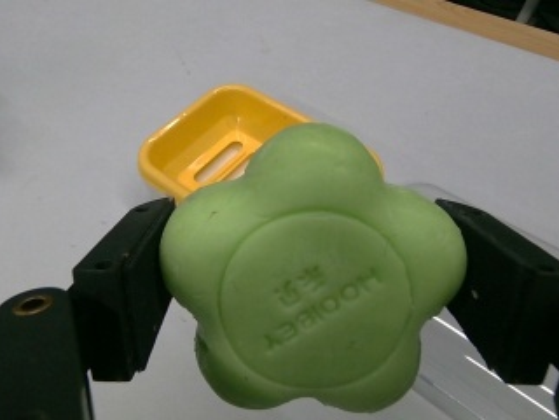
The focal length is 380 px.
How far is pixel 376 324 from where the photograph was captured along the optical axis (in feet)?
0.231

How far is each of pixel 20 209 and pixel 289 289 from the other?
0.819 feet

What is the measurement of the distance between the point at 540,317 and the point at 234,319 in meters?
0.054

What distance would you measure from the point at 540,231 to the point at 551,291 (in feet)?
0.635

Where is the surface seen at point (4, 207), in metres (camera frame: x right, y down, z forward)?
(-0.184, -0.002, 0.247)

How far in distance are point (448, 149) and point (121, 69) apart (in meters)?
0.275

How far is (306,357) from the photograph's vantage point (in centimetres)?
7.1

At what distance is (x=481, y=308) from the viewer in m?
0.078

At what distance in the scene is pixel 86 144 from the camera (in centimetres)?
27.8

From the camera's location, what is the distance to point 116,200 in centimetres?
24.8

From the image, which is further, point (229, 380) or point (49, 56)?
point (49, 56)

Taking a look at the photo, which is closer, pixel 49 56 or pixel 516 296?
pixel 516 296

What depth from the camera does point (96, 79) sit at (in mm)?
320

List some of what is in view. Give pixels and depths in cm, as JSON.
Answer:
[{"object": "green flower-shaped soap bar", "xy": [311, 270], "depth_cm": 6.7}]

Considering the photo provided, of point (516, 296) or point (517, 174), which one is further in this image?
point (517, 174)

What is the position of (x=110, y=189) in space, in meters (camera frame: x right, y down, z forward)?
(-0.114, -0.014, 0.253)

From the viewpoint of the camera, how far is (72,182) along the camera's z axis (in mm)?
258

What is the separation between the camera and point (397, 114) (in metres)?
0.286
